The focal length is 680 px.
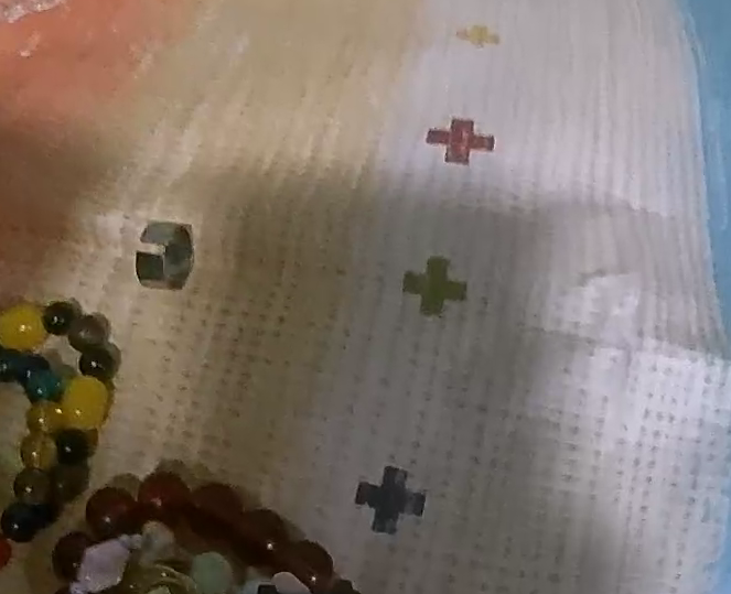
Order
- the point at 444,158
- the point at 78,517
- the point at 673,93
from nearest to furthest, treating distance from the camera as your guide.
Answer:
the point at 78,517 < the point at 444,158 < the point at 673,93

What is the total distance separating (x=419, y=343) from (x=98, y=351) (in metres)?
0.084

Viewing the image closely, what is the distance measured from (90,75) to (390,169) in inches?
4.54

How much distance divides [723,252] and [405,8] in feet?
0.471

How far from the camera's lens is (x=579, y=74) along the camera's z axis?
230 mm

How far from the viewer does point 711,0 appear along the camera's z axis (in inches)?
10.75

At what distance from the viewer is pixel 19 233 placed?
0.188 metres

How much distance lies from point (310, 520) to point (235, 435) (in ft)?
0.092

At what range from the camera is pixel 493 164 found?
0.665ft

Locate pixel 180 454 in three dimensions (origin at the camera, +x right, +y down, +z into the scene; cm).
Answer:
(-4.5, 3.7, 15.6)

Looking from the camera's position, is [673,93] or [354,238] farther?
[673,93]

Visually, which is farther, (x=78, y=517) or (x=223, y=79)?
(x=223, y=79)

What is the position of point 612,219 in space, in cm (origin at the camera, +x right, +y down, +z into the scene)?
(7.4, -2.6, 19.4)

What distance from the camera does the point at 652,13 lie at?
258 mm

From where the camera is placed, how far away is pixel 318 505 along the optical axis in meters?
0.151

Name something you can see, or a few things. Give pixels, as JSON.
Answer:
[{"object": "red bracelet", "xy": [194, 521]}, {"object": "multicoloured bracelet", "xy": [42, 395]}, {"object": "silver ring", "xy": [164, 254]}]

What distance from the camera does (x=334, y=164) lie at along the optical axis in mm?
201

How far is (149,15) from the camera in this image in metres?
0.241
